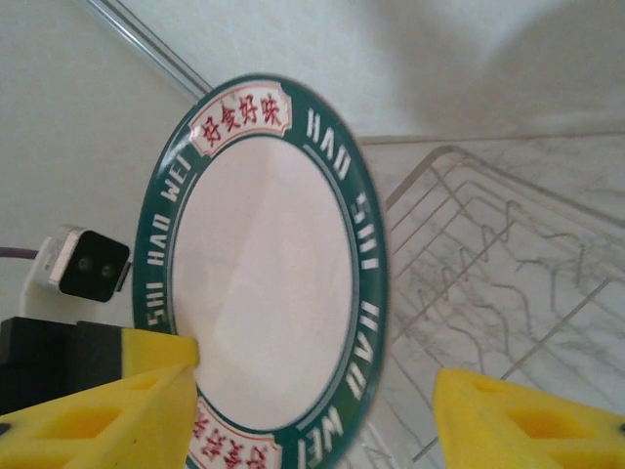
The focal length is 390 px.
For my depth test, please say which of pixel (507, 188) and pixel (292, 63) is the farther object. Return JSON.
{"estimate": "pixel (292, 63)"}

What's the 3D distance pixel (505, 142) to pixel (572, 358) in cm? Return JSON.
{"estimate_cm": 28.5}

From the camera's point of view, which is nearer: pixel (572, 358) or pixel (473, 137)? Return JSON.
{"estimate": "pixel (572, 358)"}

Of pixel (505, 142) and pixel (249, 291), which one is farther from the camera? Return JSON.
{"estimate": "pixel (505, 142)"}

